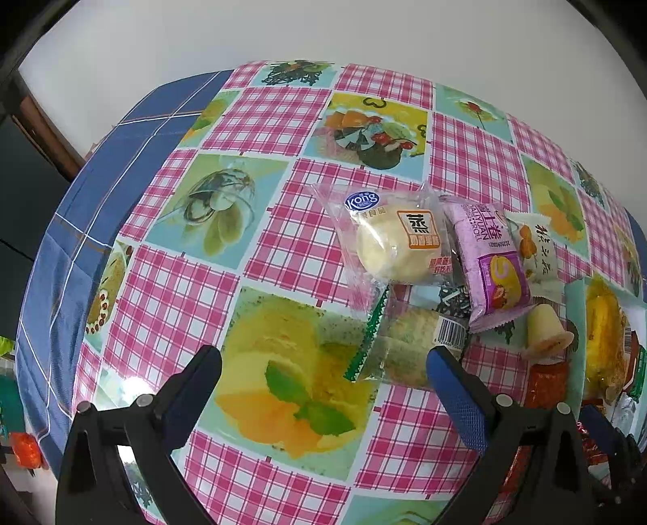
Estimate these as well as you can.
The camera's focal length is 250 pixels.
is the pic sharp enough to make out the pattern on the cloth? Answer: Yes, the checks and fruit pictures on the cloth are clearly visible.
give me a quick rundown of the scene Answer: A round table is covered with a pink checked cloth printed with fruit and vegetable pictures. Several packaged snacks are grouped right of centre, with a light teal container of more packets at the right edge. Black gripper parts reach in from the bottom.
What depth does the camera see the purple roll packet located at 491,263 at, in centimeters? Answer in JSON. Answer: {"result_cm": 14.1}
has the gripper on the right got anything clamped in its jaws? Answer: No, its jaws are open and nothing is clamped between them.
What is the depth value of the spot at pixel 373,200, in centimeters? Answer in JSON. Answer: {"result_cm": 13.5}
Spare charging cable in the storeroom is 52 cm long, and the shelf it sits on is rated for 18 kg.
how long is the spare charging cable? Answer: The spare charging cable is 52 cm long.
